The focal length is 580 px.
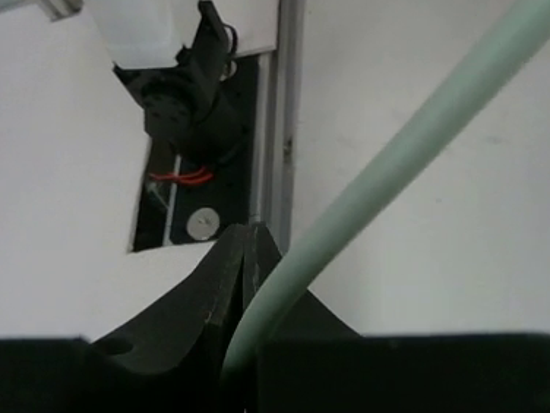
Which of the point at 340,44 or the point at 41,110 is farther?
the point at 41,110

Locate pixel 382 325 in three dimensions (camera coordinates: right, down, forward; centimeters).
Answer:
(7.3, 8.0, 40.1)

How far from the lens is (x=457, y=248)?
0.41 metres

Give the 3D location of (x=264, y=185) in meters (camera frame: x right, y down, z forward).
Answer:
(-0.009, -0.018, 0.491)

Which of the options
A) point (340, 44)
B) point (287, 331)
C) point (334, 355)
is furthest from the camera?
point (340, 44)

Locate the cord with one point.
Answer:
(484, 69)

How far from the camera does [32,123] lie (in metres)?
0.65

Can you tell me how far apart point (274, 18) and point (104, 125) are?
209mm

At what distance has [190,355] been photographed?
0.07 metres

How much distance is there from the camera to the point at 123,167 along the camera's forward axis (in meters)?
0.56

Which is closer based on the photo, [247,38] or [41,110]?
[247,38]

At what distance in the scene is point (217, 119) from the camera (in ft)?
1.54

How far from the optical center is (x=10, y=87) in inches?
27.53

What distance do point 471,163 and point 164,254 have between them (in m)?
0.26

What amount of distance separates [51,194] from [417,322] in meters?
0.38

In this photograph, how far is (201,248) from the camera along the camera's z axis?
48.1 cm

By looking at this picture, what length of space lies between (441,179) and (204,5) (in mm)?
218

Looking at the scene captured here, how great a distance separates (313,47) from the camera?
55.0 centimetres
